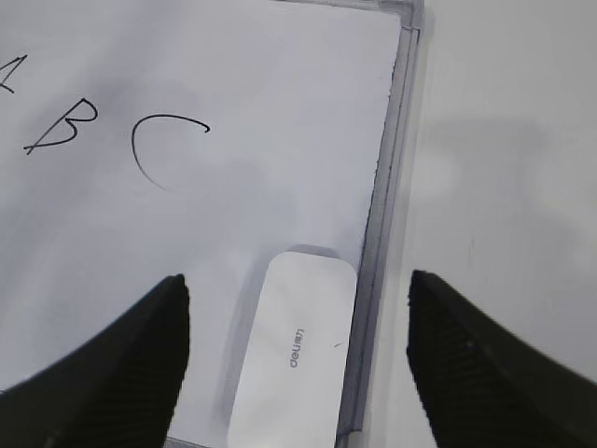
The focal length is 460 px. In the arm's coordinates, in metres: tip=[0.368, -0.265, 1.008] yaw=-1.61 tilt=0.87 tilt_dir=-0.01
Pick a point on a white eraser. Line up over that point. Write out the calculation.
White eraser: at (289, 394)
Going straight down, the gripper lands at: (299, 371)
Gap right in the image: about -0.006 m
Gap up in the image: about -0.012 m
Image right, in the arm's axes = (cos(yaw), sin(yaw)) = (cos(-1.61), sin(-1.61)) = (-0.039, -0.999)
Image up, in the arm's axes = (-sin(yaw), cos(yaw)) = (0.999, -0.039)
Move = gap right * image right + gap up * image up = -0.006 * (-0.039, -0.999) + (-0.012) * (0.999, -0.039) = (-0.012, 0.006) m
New position = tip + move = (0.368, -0.265) + (-0.012, 0.006) = (0.356, -0.259) m
Distance to move = sqrt((-0.012)^2 + 0.006^2) = 0.013 m
Lined up already (within 0.02 m)? 0.013 < 0.02, so yes
